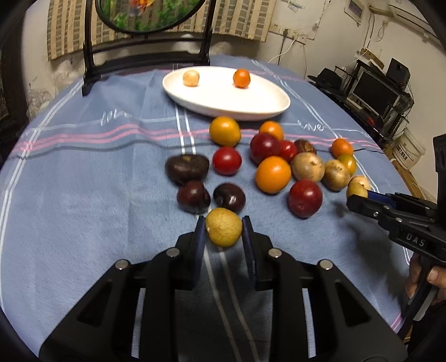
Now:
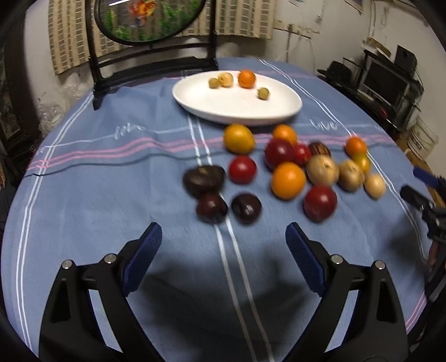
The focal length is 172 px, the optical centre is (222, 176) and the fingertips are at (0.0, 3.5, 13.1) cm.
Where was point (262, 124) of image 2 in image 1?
[249, 119]
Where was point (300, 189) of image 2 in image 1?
[284, 184]
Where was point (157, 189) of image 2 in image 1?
[138, 175]
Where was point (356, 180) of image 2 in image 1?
[342, 179]
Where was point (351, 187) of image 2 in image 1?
[336, 186]
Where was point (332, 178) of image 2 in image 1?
[317, 175]
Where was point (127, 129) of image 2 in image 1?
[113, 115]
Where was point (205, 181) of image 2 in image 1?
[188, 168]
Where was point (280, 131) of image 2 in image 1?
[267, 127]
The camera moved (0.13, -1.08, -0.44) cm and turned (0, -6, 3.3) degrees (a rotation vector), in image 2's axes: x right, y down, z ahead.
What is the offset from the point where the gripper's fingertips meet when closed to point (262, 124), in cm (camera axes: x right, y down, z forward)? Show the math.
In image 1: (249, 119)
Lens distortion: small
Without the rotation = (249, 119) rotated by (0, 6, -3.3) degrees = (264, 116)
Disparity in y = 116 - 124 = -8 px, too small to triangulate
Depth by eye ≈ 24.2 cm
Right of the camera ≈ 5.9 cm
Down from the camera ≈ -7.8 cm
Offset = (right, down, depth) - fingertips = (5.9, -7.8, 24.2) - (0.0, 3.5, 13.1) = (5.9, -11.3, 11.1) cm
Between the fingers? no
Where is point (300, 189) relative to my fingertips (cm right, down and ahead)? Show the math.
In image 1: (284, 184)
Lens distortion: too large to triangulate
Depth by eye ≈ 16.6 cm
Right of the camera ≈ 8.1 cm
Down from the camera ≈ 1.4 cm
Offset = (right, down, depth) - fingertips = (8.1, 1.4, 16.6) - (0.0, 3.5, 13.1) = (8.1, -2.1, 3.5) cm
Between the fingers? no
